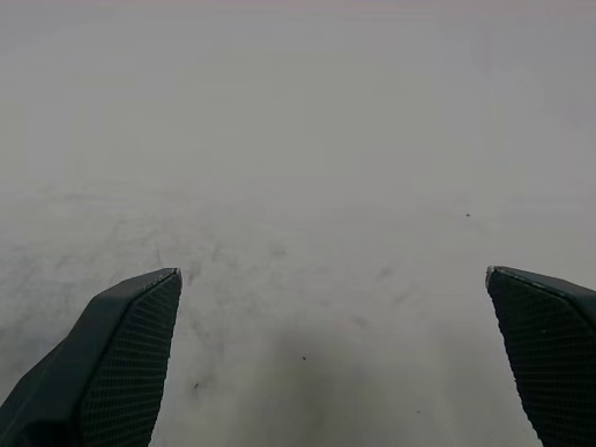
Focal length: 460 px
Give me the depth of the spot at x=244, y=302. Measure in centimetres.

roughly 14.6 centimetres

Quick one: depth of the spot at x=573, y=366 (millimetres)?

roughly 75 millimetres

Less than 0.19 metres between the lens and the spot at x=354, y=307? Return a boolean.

true

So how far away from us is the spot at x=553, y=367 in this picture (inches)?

roughly 3.2 inches

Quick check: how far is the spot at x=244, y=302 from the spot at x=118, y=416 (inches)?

roughly 3.1 inches

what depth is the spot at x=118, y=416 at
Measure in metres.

roughly 0.068 metres

